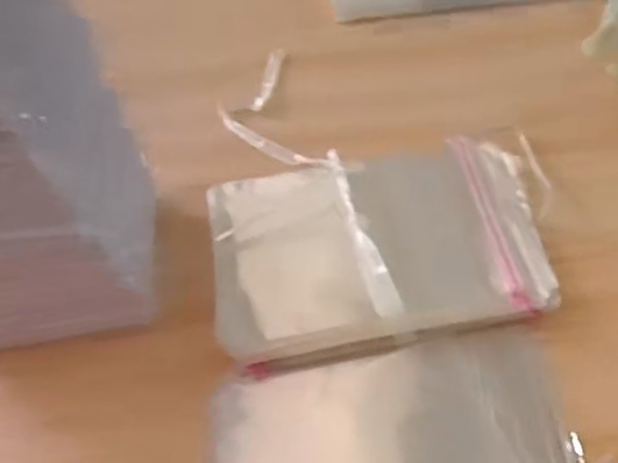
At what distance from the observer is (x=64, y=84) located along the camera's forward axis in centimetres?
52.8

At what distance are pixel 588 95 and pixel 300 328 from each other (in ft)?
1.26

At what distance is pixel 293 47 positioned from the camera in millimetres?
854

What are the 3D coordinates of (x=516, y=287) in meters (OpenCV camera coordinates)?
(0.159, 0.043, 0.553)

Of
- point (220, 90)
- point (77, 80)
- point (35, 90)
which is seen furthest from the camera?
point (220, 90)

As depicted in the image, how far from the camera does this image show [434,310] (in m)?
0.55

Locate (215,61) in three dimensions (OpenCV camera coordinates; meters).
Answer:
(-0.094, -0.176, 0.815)

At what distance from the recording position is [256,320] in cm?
56.8

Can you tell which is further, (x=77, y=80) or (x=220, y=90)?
(x=220, y=90)

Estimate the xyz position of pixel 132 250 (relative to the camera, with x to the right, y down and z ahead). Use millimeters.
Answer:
(-133, 16, 592)

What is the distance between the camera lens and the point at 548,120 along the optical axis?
71.2cm

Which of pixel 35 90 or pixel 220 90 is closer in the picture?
pixel 35 90

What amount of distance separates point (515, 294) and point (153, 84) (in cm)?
41.9

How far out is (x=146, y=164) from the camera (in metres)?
0.69

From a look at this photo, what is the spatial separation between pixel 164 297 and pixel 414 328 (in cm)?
24.7

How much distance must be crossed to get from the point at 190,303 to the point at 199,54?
0.28 meters

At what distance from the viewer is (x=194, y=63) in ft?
2.63

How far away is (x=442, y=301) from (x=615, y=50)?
366mm

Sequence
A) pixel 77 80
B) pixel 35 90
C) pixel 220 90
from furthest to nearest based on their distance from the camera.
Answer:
pixel 220 90 → pixel 77 80 → pixel 35 90

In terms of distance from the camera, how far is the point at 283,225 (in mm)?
607

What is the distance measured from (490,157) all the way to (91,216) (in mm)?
345

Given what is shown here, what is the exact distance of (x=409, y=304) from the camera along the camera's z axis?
55.3cm
